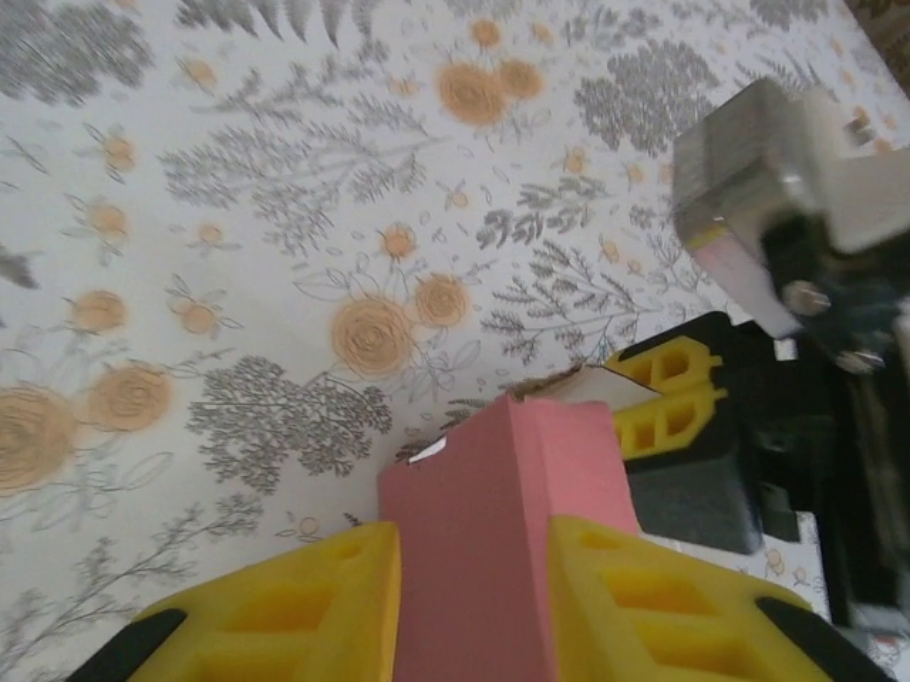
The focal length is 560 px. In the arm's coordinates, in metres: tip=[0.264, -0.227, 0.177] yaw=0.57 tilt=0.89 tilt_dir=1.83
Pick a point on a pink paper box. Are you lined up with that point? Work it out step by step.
Pink paper box: pixel (472, 505)
Going straight down, the gripper lands at: (333, 557)
Offset right in the picture ≈ 0.023 m
Offset up in the picture ≈ 0.013 m
Picture right, in the arm's axes = (cos(yaw), sin(yaw)) = (cos(0.57), sin(0.57)) = (0.842, 0.540)
Picture up, in the arm's axes = (-sin(yaw), cos(yaw)) = (-0.540, 0.842)
Move = offset right * picture right + offset up * picture up = 0.023 * (0.842, 0.540) + 0.013 * (-0.540, 0.842) = (0.012, 0.023) m
New position = tip + move = (0.264, -0.227) + (0.012, 0.023) = (0.276, -0.204) m
Length of the move = sqrt(0.012^2 + 0.023^2) = 0.026 m
Lined up (within 0.02 m)? 0.026 >= 0.02, so no
